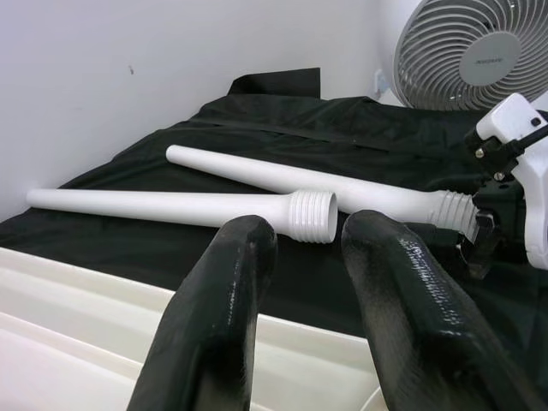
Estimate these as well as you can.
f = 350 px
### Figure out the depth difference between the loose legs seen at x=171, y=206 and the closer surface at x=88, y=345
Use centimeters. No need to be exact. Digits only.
14

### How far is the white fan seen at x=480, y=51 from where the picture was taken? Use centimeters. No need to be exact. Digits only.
45

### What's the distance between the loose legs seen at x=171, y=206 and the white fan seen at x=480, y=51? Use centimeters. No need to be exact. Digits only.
44

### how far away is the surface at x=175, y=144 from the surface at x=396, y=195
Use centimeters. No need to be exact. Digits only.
34

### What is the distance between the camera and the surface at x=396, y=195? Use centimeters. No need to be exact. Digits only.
32

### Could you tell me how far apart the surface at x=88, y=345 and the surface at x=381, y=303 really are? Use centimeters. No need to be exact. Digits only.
23

